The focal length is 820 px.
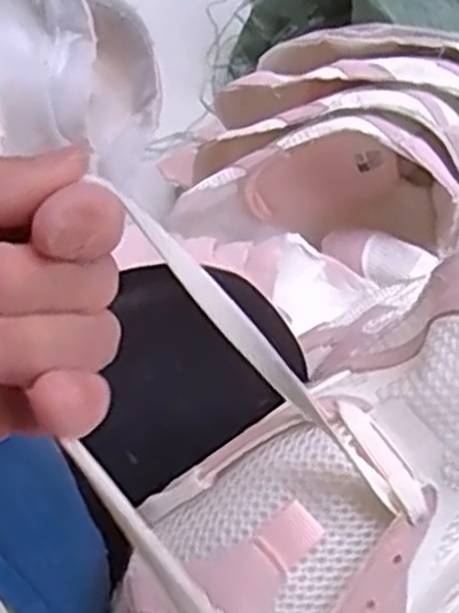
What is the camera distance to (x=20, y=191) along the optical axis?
0.646 feet

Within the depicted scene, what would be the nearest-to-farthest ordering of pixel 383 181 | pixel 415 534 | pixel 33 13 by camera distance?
pixel 415 534, pixel 33 13, pixel 383 181

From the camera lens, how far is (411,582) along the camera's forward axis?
297mm

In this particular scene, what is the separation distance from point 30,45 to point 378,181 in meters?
0.353

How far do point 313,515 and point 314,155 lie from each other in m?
0.422

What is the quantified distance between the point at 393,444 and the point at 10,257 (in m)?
0.161

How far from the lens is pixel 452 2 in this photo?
0.807 meters

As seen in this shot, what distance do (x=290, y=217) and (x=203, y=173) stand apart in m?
0.088

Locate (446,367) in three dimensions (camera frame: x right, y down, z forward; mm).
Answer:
(76, 21, 291)

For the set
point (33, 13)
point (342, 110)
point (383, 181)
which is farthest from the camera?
point (383, 181)

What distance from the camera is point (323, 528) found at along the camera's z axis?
0.959ft

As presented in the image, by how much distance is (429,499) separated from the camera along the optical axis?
0.291m

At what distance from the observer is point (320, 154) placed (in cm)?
66.3

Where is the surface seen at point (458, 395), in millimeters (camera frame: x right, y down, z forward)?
(80, 31, 288)

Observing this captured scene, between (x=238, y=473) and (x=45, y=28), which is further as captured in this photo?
(x=45, y=28)

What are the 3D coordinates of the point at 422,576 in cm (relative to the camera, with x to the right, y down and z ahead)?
(6.9, 9.6, 29.9)

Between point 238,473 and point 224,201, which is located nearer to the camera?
point 238,473

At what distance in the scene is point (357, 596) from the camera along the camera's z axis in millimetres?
285

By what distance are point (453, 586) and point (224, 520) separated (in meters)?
0.088

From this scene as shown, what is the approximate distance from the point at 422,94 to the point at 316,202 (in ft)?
0.447

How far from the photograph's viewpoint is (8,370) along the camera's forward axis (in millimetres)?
194

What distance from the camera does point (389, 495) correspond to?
29.0 cm

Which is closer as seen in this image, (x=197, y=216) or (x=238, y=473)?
(x=238, y=473)
